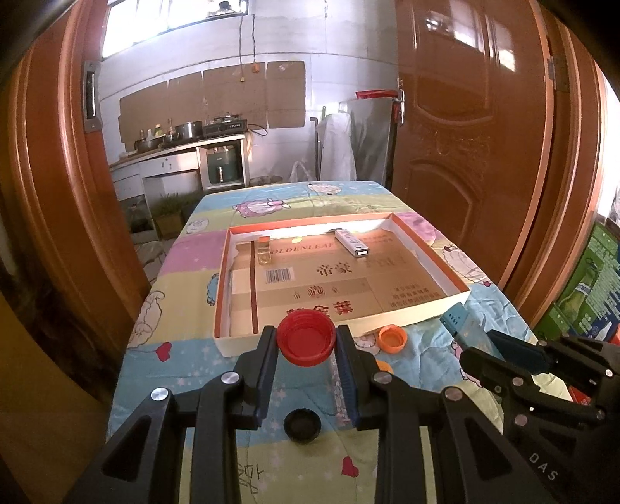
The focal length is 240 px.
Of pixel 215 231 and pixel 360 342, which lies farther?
pixel 215 231

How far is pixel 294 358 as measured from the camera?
10.9cm

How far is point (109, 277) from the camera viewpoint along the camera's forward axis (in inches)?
8.50

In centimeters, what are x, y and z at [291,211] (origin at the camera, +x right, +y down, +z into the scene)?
(-3.5, -12.9, 50.5)

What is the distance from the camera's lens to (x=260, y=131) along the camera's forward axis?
1796 millimetres

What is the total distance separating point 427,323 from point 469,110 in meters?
0.71

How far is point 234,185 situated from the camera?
5.462 feet

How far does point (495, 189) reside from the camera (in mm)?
483

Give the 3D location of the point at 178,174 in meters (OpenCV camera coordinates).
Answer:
(-1.064, -0.794, 1.643)

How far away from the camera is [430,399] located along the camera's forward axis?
64 mm

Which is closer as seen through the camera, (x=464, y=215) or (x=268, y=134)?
(x=464, y=215)

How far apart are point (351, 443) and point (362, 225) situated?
35.3 cm

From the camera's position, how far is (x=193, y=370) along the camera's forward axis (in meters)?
0.20

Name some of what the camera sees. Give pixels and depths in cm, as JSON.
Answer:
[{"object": "shallow cardboard tray", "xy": [430, 310], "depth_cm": 24.3}, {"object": "orange cap", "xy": [391, 338], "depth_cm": 23.1}, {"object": "red bottle cap", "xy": [305, 342], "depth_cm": 11.5}, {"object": "black cap", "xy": [302, 425], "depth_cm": 16.2}, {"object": "counter", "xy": [174, 153], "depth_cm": 135.8}]

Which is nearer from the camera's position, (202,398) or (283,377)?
(202,398)

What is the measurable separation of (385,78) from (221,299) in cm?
247.9

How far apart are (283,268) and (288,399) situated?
18.3cm

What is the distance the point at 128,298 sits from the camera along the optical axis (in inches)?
9.90
